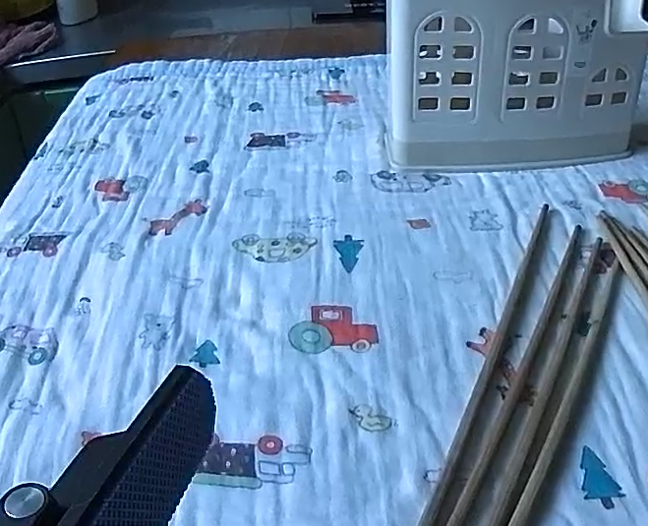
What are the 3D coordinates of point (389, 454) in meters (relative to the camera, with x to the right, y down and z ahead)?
(0.026, 0.085, 0.260)

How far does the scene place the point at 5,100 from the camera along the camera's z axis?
0.740m

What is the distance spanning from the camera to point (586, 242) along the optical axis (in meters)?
0.353

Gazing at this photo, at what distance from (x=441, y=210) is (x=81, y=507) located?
0.347m

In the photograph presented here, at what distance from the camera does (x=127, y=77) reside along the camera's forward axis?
60.6 cm

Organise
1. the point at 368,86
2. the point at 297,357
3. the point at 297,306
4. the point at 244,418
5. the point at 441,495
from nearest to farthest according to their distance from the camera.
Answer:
the point at 441,495
the point at 244,418
the point at 297,357
the point at 297,306
the point at 368,86

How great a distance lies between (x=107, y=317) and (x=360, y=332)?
0.481ft

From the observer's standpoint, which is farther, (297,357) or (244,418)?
(297,357)

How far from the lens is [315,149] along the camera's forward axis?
465mm

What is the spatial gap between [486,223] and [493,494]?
188mm

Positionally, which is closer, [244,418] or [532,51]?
[244,418]

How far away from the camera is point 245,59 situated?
62.4cm

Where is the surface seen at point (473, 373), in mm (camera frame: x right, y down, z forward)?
(72, 55, 290)

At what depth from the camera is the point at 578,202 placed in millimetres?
390

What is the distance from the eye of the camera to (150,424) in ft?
0.307

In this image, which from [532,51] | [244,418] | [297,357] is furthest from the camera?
[532,51]

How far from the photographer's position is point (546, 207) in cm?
37.3

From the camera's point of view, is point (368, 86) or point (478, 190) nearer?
point (478, 190)

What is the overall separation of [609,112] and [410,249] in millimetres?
193

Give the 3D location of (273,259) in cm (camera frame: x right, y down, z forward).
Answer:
(-3.0, -0.2, 36.5)

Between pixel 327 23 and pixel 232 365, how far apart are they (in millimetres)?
554

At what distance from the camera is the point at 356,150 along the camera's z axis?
0.462 metres

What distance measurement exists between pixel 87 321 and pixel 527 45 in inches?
12.88
